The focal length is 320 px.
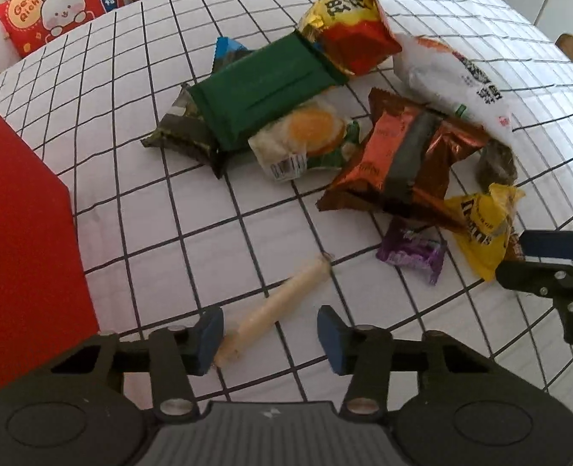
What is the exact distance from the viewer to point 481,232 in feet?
0.525

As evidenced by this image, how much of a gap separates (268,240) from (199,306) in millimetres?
55

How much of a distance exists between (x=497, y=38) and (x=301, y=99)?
0.344m

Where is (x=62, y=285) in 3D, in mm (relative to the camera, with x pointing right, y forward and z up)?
(-123, 143, -29)

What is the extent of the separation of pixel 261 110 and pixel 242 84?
2.2 cm

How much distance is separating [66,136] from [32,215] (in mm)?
127

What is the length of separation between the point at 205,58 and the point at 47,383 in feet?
0.915

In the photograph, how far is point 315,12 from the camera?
0.194m

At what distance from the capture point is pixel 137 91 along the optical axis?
24.0cm

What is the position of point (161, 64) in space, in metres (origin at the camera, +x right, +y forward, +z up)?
(-0.115, 0.254, 0.160)

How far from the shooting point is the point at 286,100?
0.177 metres

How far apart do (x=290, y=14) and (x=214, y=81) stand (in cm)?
18.3

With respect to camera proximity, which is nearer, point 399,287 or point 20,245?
point 20,245

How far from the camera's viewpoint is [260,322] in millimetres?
166

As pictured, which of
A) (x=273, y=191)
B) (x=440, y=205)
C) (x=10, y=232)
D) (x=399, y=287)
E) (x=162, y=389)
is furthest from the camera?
(x=273, y=191)

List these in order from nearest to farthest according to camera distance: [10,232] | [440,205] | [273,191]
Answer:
[10,232] → [440,205] → [273,191]

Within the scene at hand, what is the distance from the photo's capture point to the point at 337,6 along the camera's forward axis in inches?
7.23

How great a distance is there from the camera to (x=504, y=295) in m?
0.170

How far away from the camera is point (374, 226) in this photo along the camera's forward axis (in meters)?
0.189

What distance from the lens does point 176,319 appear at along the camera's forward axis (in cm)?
16.7

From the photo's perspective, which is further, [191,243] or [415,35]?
[415,35]

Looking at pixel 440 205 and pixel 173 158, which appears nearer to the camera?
pixel 440 205

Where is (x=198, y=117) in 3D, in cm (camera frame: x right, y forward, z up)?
(-5.4, 18.3, 7.2)
